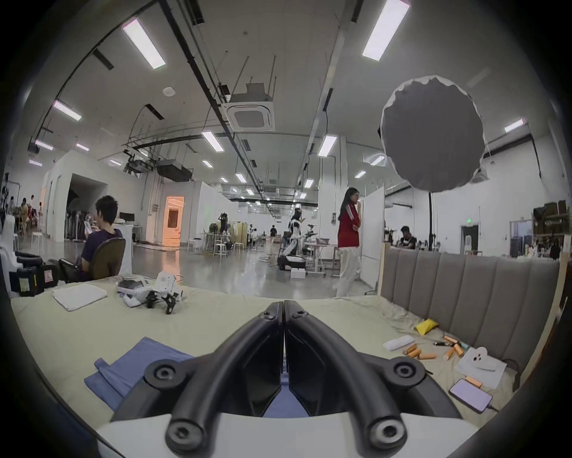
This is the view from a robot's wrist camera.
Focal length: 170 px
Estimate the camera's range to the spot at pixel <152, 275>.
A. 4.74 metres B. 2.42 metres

B

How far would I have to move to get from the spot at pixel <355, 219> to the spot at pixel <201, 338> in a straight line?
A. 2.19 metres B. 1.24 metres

A

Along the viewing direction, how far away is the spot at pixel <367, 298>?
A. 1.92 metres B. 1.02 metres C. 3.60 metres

B

